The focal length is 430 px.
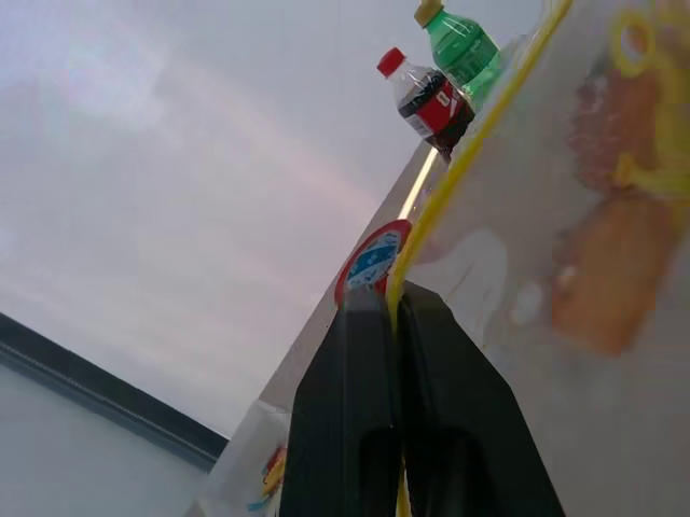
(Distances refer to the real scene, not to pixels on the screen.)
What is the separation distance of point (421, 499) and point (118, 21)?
0.842 meters

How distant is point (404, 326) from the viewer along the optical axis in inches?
3.06

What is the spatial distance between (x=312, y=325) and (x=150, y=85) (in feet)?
1.582

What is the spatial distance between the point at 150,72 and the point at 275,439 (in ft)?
2.053

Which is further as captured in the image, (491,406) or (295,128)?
(295,128)

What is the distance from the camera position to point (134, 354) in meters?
0.736

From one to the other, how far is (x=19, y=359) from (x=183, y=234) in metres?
0.306

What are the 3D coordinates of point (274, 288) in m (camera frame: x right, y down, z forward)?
(-0.133, 0.049, 0.798)

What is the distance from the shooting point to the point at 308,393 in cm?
6.7

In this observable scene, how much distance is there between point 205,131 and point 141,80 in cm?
12.7

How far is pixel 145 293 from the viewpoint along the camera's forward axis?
0.728m

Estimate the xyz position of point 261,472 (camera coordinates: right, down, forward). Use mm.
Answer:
(-76, 190, 384)

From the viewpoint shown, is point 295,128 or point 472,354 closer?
point 472,354

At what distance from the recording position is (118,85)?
68.8 centimetres

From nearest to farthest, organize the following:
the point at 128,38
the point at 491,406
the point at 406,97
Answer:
the point at 491,406 < the point at 406,97 < the point at 128,38

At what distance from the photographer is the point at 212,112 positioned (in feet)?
2.394

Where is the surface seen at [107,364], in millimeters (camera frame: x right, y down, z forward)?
(-406, 175, 723)

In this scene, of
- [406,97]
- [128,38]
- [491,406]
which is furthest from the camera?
[128,38]

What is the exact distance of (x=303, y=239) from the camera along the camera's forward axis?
809 millimetres

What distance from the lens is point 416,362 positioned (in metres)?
0.069

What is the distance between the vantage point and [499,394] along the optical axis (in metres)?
0.064

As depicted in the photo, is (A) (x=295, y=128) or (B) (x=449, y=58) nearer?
(B) (x=449, y=58)
